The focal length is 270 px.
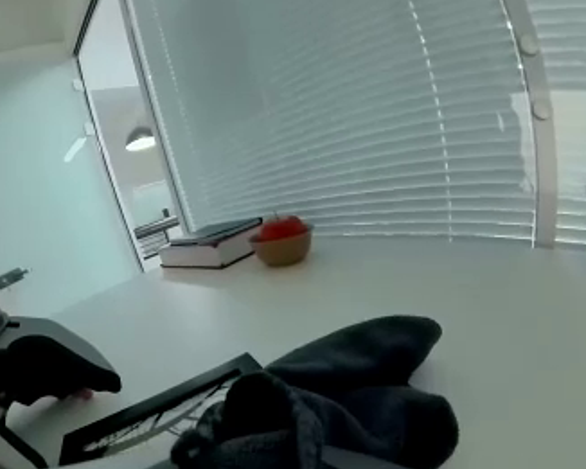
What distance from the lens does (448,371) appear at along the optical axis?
0.16 metres

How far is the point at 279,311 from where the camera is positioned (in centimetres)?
29.8

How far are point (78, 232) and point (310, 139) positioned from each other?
5.285 ft

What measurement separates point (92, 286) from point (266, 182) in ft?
4.82

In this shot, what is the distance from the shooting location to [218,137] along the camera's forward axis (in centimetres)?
84.5

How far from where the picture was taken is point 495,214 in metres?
0.44

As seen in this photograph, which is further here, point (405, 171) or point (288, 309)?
point (405, 171)

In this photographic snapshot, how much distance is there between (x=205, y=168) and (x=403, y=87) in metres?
0.66

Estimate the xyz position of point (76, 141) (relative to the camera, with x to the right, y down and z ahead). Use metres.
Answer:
(-1.367, -0.699, 1.483)

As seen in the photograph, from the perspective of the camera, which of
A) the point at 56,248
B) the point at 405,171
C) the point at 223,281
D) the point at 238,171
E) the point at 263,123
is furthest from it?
the point at 56,248

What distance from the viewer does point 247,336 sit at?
25.3cm

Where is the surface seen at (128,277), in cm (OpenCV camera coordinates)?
(-113.8, 25.6, 166.5)

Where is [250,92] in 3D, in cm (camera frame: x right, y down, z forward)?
(-10.2, -38.1, 71.5)

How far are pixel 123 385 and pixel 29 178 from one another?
1848 mm

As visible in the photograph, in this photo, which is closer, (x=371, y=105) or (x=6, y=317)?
(x=6, y=317)

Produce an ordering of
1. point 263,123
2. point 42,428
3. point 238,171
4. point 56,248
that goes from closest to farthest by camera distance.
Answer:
point 42,428
point 263,123
point 238,171
point 56,248

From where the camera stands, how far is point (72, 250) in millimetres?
1402

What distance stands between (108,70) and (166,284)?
79.67 inches

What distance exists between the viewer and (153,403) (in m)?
0.15

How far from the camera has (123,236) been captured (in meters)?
1.68

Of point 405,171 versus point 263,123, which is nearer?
point 405,171

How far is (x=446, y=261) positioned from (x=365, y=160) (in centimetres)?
28.4

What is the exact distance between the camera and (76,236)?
1.43m
